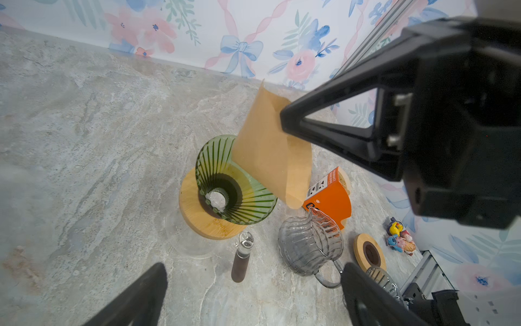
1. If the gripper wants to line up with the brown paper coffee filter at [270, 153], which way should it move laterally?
right
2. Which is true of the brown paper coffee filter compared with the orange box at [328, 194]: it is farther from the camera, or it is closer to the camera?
closer
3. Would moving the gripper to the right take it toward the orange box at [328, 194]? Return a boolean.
true
